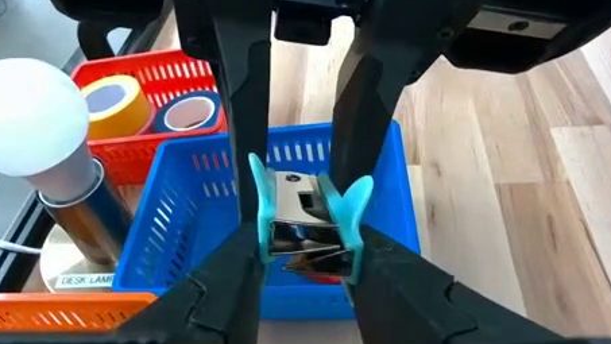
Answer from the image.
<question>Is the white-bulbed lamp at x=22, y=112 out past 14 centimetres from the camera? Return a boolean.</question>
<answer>true</answer>
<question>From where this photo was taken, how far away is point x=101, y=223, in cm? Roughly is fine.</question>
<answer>It's 25 centimetres away.</answer>
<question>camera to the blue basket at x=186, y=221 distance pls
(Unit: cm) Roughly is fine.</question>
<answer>Depth: 30 centimetres.</answer>
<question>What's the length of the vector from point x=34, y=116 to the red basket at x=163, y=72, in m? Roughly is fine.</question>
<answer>Around 0.20 metres.</answer>
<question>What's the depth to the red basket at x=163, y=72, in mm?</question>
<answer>Roughly 379 millimetres.</answer>
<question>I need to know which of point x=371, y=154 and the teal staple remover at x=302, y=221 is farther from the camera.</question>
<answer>Farther: point x=371, y=154</answer>
